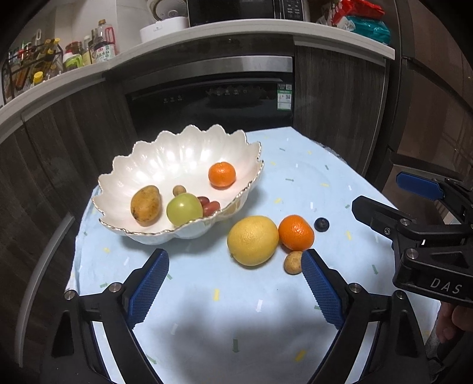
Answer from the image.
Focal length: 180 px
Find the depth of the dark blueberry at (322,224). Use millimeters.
224 millimeters.
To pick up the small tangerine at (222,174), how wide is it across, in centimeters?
4.4 centimeters.
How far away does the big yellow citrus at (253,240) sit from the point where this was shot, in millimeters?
179 millimeters.
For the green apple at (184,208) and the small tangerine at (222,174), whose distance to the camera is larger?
The small tangerine.
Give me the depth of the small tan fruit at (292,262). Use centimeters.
18.2 centimeters.
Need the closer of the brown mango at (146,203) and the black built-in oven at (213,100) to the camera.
The brown mango.
